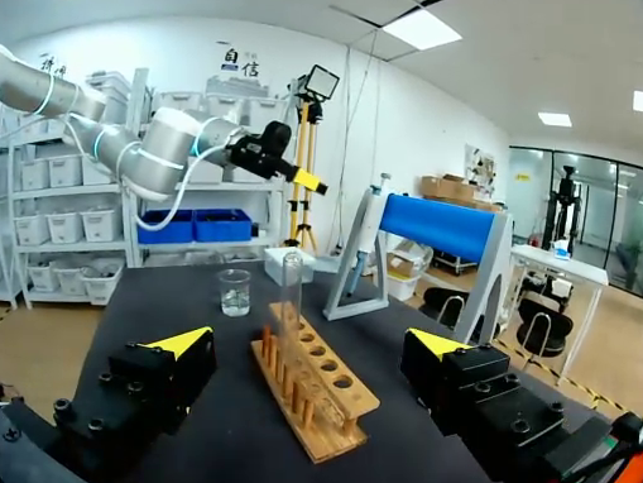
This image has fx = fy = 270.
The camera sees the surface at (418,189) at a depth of 3.46 m.
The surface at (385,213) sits 0.47 m from the camera.
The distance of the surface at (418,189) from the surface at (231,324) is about 3.46 m.
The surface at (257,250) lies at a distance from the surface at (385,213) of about 2.13 m.
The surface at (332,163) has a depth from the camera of 2.74 m.
